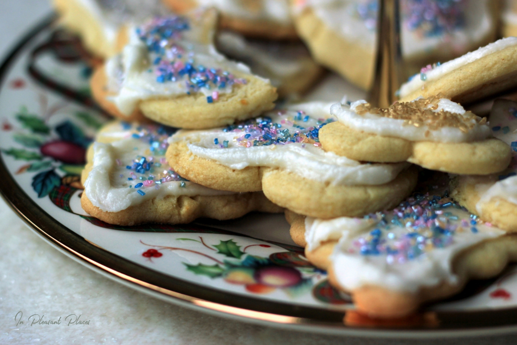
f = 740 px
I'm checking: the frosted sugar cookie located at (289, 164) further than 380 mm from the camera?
No
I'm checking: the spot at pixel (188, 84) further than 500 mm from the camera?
No
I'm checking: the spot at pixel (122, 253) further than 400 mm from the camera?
No
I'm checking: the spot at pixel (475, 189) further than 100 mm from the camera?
Yes
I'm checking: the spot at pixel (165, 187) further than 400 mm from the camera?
No
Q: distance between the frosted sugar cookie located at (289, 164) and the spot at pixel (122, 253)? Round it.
6 cm
